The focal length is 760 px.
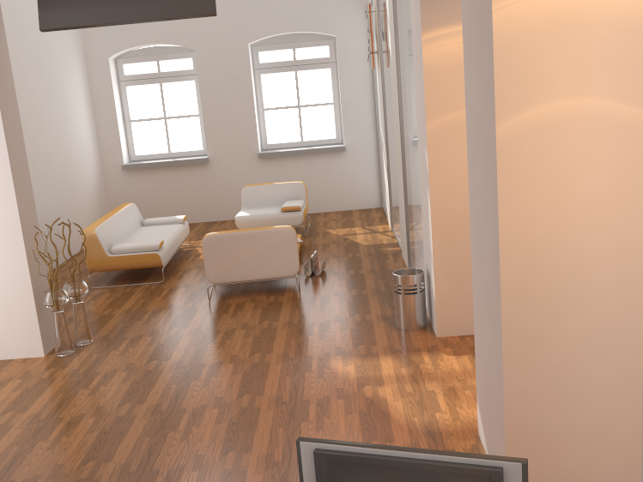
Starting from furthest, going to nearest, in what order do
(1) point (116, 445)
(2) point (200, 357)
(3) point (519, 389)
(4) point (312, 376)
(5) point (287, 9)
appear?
(5) point (287, 9) > (2) point (200, 357) > (4) point (312, 376) > (1) point (116, 445) > (3) point (519, 389)

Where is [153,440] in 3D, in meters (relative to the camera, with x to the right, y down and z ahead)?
(-1.00, 1.18, 4.46)

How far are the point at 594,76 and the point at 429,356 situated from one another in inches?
109

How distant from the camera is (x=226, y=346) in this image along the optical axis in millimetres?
6028

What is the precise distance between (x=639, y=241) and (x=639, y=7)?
95 cm

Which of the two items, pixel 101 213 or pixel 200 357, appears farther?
pixel 101 213

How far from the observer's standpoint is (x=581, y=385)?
11.1 ft

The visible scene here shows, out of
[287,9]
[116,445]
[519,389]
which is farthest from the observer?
[287,9]

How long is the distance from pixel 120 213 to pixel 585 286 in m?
6.97

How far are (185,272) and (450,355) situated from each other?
4111mm

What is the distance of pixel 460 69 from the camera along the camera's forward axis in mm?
5414

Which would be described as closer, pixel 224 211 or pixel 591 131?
pixel 591 131

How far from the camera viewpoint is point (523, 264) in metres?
3.28

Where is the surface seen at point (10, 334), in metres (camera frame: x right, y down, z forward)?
(-2.51, 0.76, 6.11)

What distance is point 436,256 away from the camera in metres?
5.69

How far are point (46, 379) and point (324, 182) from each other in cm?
683

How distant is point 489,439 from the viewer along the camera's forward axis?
12.6 feet

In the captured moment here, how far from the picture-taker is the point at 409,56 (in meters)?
6.46

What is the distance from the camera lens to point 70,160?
10.4 meters

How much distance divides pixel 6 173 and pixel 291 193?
16.9 feet

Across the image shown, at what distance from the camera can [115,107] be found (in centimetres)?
1161

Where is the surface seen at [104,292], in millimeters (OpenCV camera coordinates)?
(-2307, 552, 8049)
